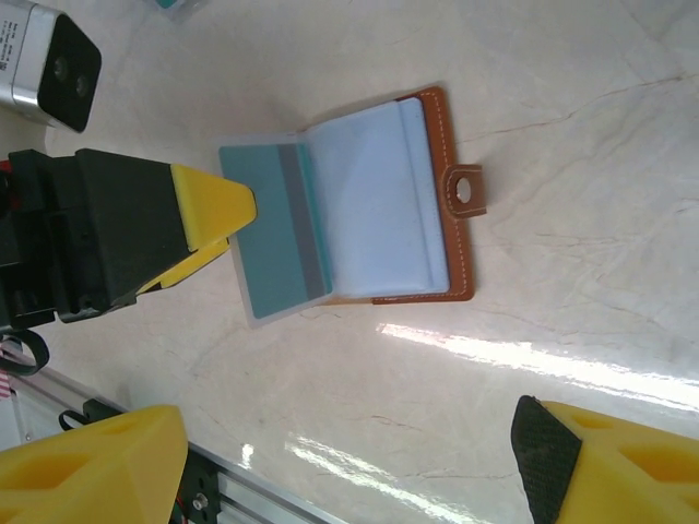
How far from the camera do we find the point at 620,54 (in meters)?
0.164

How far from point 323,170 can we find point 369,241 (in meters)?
0.046

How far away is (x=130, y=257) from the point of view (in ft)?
0.535

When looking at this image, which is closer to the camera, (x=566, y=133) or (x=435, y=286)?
(x=566, y=133)

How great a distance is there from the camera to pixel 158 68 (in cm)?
29.9

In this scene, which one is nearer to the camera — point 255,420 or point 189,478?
point 255,420

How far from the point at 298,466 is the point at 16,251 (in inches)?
9.47

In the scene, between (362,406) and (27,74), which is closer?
(27,74)

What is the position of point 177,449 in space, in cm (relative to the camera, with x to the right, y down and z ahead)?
(-3.5, 3.9, 8.9)

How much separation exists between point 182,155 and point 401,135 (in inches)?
6.83

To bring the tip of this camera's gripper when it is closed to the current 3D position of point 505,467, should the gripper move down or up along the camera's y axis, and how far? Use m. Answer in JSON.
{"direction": "down", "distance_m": 0.074}

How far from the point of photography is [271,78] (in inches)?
9.90

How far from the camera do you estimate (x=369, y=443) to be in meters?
0.274

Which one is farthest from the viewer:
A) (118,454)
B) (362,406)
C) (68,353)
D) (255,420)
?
(68,353)

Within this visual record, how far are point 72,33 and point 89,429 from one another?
0.588 ft

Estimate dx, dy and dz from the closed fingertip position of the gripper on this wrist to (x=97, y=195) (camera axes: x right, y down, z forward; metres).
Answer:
(-0.094, -0.061, 0.068)

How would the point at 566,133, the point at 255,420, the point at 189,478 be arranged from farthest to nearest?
1. the point at 189,478
2. the point at 255,420
3. the point at 566,133

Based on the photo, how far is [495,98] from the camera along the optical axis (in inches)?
7.51

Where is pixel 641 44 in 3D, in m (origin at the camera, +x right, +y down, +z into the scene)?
(0.112, -0.083, 0.160)

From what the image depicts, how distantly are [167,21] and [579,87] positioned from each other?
25.8 centimetres

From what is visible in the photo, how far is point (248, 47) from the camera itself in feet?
0.837

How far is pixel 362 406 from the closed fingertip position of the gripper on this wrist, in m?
0.186

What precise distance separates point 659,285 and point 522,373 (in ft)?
0.235

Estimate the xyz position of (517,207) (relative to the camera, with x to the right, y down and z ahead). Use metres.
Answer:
(0.079, -0.025, 0.196)

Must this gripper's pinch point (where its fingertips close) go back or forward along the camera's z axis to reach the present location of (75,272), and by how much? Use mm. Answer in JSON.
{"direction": "forward", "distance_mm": 72}

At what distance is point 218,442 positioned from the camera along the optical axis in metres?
0.360

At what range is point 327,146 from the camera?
0.230m
